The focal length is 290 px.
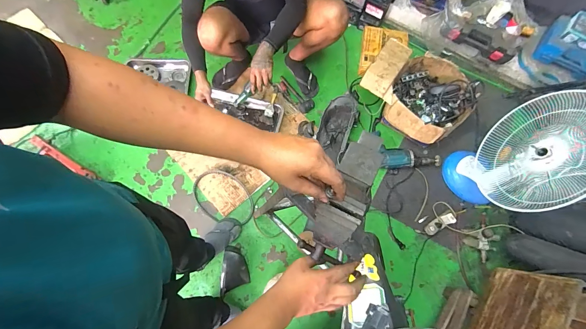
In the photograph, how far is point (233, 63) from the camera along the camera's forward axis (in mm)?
1507

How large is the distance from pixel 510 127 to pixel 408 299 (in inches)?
32.50

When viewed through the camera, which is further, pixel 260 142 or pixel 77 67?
pixel 260 142

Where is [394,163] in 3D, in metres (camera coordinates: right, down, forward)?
(0.479, -0.007, 1.360)

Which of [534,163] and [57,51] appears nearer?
[57,51]

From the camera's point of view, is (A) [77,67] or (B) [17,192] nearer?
(B) [17,192]

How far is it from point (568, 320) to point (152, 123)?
104.0cm

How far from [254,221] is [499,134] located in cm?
110.6

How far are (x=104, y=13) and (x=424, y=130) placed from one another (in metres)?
1.941

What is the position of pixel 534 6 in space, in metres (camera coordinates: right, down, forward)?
(1.148, -0.754, 1.372)

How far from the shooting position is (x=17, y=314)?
0.190 m

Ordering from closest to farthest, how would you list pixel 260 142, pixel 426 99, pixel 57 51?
pixel 57 51 < pixel 260 142 < pixel 426 99

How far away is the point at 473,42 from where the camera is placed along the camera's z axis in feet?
4.651

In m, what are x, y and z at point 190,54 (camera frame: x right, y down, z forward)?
(-0.435, -0.470, 1.230)

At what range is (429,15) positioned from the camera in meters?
1.506

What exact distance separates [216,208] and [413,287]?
93.9 cm

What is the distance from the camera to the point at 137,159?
1423 mm

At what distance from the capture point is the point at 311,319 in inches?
47.93

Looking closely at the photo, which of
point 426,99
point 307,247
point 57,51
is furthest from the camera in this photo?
point 426,99

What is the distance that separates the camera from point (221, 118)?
1.245 feet

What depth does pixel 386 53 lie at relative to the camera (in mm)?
1372

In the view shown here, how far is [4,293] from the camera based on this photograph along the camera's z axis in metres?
0.186

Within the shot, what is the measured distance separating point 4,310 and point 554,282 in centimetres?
113.1
